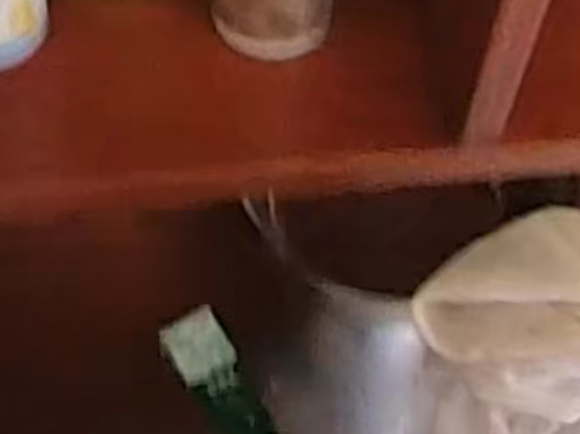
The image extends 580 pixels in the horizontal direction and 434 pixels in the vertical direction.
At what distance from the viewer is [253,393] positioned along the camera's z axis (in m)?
0.784

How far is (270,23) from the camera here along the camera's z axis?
1.685ft

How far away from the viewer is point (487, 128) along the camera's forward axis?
0.492m

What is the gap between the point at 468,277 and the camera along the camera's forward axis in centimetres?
35.7

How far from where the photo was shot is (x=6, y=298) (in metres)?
0.841

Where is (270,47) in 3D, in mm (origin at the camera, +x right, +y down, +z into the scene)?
(-10, -86, 528)

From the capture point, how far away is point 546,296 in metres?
0.340

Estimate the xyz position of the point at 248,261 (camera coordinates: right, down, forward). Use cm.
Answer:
(-3.2, 3.5, 78.7)

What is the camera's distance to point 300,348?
78.0 centimetres

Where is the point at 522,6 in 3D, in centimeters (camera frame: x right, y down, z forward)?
(9.5, -8.6, 43.7)

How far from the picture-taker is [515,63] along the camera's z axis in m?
0.460

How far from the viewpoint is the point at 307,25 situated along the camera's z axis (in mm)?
529
